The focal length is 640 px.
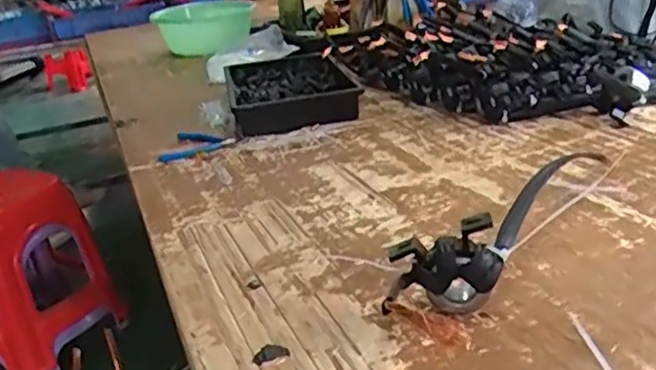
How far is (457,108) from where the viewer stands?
3.812 ft

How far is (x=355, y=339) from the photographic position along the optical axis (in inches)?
23.62

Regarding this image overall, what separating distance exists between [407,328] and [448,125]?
58.6 centimetres

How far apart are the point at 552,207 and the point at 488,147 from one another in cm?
22.2

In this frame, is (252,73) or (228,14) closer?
(252,73)

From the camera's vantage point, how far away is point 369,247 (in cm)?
76.1

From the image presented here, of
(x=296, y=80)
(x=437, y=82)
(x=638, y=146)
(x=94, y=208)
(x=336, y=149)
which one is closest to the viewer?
(x=638, y=146)

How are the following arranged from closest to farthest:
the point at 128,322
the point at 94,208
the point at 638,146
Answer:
the point at 638,146 < the point at 128,322 < the point at 94,208

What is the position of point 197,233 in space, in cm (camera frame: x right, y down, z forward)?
(-16.9, 6.3, 83.4)

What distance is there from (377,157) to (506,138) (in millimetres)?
214

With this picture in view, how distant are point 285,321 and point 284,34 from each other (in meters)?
1.221

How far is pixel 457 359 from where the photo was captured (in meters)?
0.554

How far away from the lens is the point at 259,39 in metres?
1.698

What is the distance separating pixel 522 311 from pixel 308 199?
366mm

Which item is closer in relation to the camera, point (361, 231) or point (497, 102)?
point (361, 231)

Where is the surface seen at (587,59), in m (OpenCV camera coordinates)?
(0.467, -0.226, 1.157)

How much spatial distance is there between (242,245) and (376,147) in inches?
13.73

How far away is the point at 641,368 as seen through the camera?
526 millimetres

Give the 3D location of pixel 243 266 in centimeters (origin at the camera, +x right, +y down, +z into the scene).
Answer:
(-9.8, 9.3, 74.1)

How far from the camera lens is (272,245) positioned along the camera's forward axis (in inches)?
30.93

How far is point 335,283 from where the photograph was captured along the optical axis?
0.693 metres

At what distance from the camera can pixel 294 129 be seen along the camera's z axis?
1167mm

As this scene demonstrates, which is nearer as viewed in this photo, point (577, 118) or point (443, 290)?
point (443, 290)
